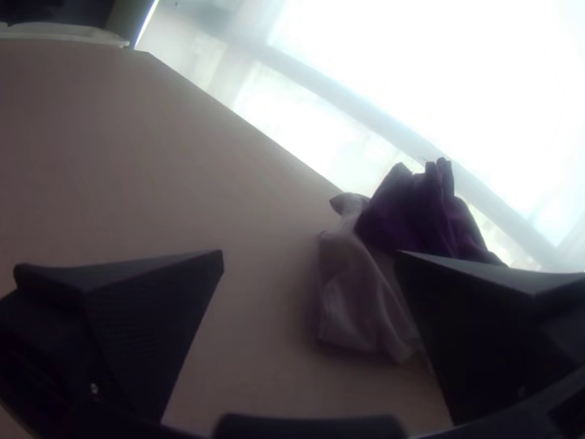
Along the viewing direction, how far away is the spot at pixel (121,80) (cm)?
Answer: 46.3
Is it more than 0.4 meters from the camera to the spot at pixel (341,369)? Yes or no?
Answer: No
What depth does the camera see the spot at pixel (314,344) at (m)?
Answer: 0.237
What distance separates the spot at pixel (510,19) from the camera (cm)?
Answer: 40.0
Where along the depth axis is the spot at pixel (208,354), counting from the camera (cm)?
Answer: 18.2
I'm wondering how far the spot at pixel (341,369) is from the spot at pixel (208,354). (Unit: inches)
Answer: 4.6
